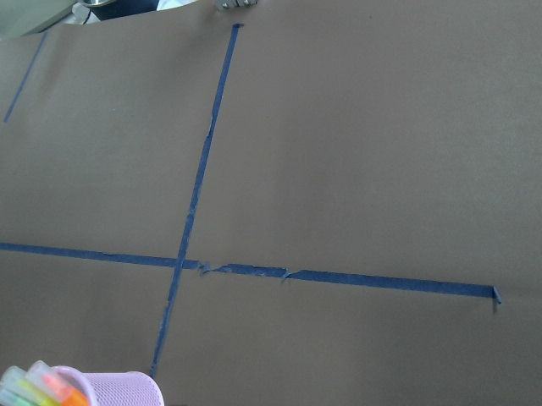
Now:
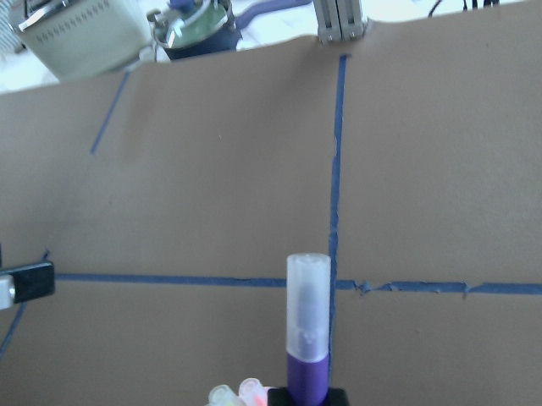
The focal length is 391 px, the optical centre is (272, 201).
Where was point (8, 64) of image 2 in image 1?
out of view
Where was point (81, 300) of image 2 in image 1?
out of view
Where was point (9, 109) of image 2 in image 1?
out of view
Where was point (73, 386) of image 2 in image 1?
out of view
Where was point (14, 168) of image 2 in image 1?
out of view
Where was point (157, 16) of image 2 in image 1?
out of view
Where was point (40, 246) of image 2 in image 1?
out of view
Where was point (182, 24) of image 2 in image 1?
out of view
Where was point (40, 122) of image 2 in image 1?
out of view
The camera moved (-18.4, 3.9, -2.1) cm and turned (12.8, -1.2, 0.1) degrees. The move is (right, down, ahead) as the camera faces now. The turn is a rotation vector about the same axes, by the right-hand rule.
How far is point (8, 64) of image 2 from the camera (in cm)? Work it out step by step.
In image 1: out of view, so can't triangulate
Depth by eye ≈ 105.6 cm
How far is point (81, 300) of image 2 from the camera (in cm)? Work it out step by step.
In image 1: out of view, so can't triangulate
Depth by eye ≈ 48.4 cm
